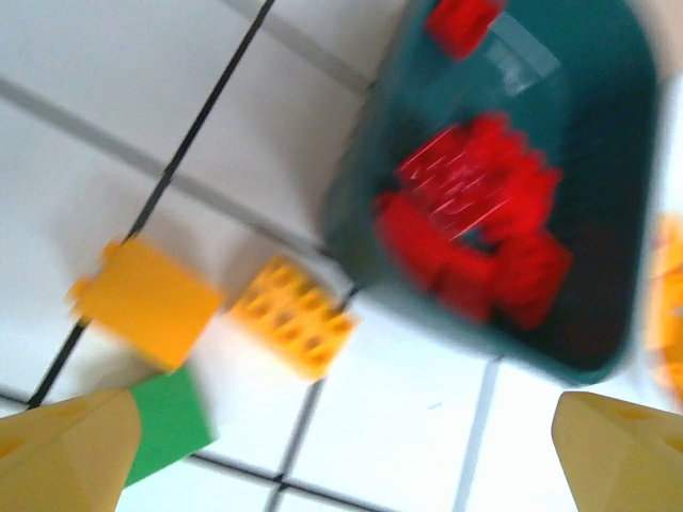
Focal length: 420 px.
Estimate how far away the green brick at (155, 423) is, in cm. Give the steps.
True span ≈ 3.1 cm
Edge pixels: (136, 385), (174, 461)
Span in the image = √((174 - 136)² + (461 - 385)²) = 85 px
Depth = focal length × true span / span in the image = 420 × 3.1 / 85 = 15.3 cm
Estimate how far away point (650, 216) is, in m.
0.22
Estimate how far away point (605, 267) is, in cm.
22.5
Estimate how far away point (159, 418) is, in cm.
15.2
